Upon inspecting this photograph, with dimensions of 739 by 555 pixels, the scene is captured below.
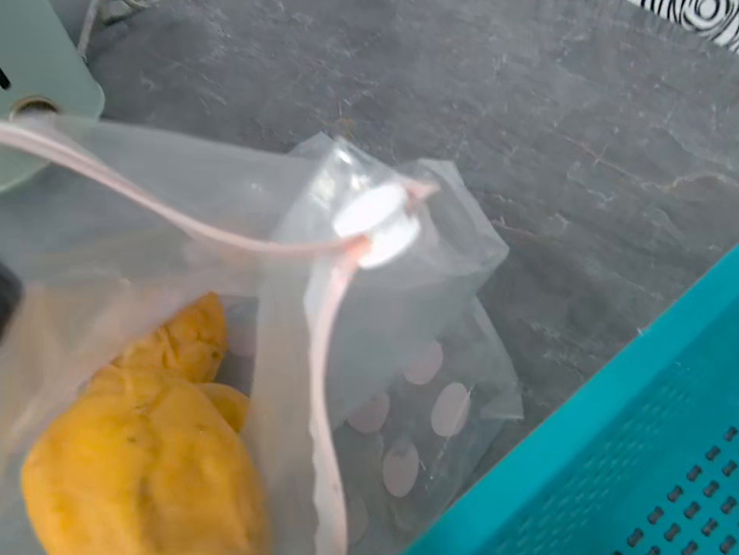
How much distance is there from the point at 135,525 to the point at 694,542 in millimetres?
245

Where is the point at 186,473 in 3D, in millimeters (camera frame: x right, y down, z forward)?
(-50, 50, 139)

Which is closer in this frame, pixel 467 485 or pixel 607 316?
pixel 467 485

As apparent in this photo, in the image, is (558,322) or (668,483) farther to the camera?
(558,322)

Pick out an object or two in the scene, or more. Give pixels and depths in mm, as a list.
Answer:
- potatoes (146, 516): 129 mm

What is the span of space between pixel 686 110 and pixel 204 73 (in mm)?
391

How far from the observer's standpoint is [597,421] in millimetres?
172

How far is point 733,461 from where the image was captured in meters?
0.26

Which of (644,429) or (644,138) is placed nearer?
(644,429)

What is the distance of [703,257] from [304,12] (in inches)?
15.39

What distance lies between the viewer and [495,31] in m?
0.47

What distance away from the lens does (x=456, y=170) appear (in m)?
0.38

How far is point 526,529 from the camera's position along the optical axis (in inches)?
6.86

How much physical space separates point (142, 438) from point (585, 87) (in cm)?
41.0

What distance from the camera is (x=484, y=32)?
0.47m

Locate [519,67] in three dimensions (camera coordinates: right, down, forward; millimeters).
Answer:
(124, -162, 442)

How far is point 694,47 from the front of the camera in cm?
44.4

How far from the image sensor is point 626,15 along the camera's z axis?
18.66 inches
